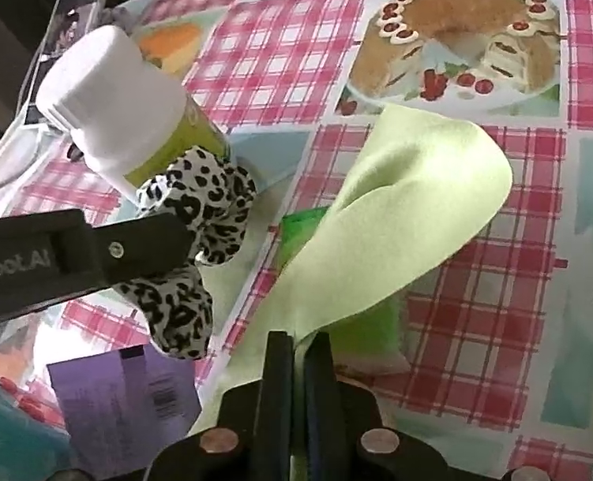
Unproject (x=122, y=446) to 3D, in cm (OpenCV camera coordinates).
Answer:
(-6.4, 7.8, 16.2)

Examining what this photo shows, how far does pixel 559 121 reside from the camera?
0.594 ft

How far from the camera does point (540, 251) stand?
6.35 inches

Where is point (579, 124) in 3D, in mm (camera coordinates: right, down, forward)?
(120, -48, 176)

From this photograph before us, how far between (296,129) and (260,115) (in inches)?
1.24

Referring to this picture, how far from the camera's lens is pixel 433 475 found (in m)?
0.069

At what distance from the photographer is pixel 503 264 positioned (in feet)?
0.544

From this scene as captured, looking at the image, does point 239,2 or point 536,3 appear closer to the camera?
point 536,3

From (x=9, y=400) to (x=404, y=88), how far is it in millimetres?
232

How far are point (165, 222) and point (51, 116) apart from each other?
0.254 ft

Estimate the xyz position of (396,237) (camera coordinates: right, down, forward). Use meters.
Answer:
(0.027, -0.001, 0.129)

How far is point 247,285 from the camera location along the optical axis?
21.5 cm

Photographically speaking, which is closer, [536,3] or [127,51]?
[127,51]

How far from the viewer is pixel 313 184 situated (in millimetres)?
229

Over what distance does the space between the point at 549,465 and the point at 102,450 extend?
155mm

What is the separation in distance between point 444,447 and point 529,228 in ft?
0.280

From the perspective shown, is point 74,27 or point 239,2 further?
point 74,27

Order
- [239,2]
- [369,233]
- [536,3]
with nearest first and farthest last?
1. [369,233]
2. [536,3]
3. [239,2]

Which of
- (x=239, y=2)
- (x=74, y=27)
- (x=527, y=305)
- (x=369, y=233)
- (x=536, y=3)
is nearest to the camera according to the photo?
(x=369, y=233)

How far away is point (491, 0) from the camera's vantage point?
0.761ft

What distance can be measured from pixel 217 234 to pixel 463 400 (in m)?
0.114

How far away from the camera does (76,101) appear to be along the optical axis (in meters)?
0.176

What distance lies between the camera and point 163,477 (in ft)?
0.224
